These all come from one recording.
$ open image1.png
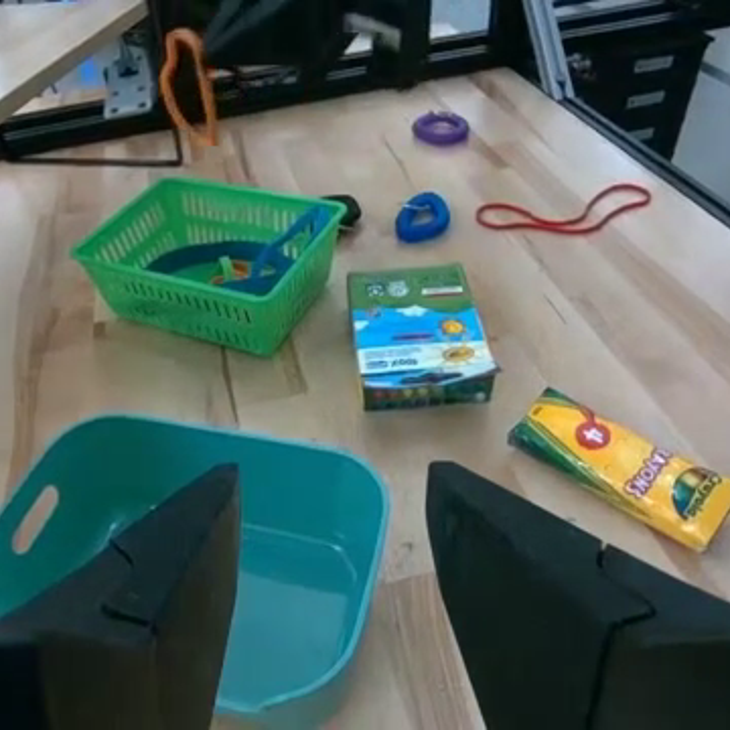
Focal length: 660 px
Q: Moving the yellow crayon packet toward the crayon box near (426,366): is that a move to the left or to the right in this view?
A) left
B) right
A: A
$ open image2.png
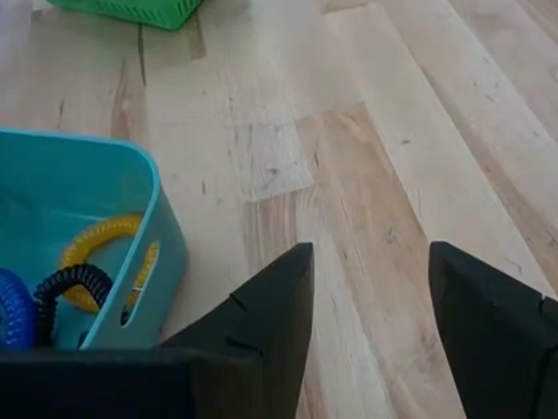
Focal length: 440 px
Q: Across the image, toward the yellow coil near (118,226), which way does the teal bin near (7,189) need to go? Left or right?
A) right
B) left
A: A
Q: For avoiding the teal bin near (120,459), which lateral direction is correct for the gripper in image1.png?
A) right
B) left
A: A
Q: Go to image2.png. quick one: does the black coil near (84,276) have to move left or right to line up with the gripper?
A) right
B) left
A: A
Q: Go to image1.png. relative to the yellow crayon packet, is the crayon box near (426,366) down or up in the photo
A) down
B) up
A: B
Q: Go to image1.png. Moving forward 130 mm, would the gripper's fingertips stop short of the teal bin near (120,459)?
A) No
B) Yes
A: B
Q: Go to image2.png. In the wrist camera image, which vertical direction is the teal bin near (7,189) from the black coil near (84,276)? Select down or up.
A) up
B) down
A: A
